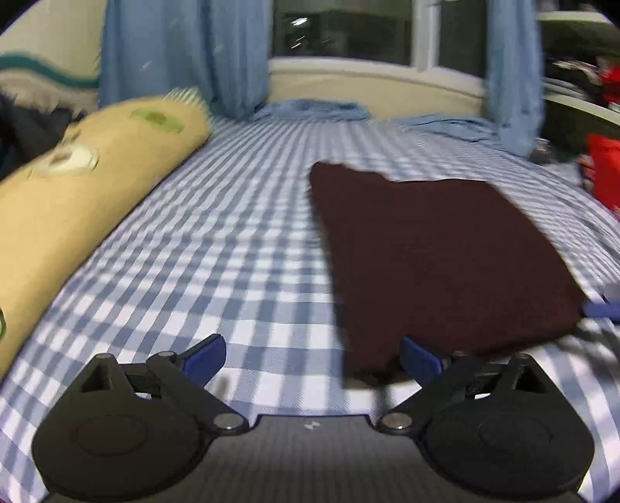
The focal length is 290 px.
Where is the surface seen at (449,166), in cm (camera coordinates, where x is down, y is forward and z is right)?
(-27.3, 66.8, 36.1)

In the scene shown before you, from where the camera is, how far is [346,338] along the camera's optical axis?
0.218m

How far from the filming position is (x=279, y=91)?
47.17 inches

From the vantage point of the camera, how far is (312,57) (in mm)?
1163

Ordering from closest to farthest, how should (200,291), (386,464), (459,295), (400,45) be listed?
(386,464) < (459,295) < (200,291) < (400,45)

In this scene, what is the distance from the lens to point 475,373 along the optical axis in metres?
0.080

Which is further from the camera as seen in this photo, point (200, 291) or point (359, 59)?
point (359, 59)

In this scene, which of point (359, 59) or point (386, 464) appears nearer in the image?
point (386, 464)

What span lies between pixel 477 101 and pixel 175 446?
1736mm

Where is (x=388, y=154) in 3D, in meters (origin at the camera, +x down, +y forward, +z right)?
(-0.301, 0.697, 0.199)

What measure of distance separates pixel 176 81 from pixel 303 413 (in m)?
1.512

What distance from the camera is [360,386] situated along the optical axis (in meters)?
0.181

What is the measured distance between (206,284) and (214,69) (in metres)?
1.222

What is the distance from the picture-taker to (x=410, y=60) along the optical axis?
1176mm

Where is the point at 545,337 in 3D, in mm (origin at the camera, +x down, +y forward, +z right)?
(58, 181, 198)

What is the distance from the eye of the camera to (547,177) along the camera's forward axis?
2.385 ft

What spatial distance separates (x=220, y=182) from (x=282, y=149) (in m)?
0.260

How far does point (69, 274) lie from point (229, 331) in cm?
23.6

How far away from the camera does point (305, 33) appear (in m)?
1.110

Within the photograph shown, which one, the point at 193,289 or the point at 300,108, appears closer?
the point at 193,289

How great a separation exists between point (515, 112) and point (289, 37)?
3.881 feet

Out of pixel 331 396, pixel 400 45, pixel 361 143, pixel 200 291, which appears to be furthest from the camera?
pixel 400 45

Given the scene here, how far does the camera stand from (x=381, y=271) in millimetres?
244
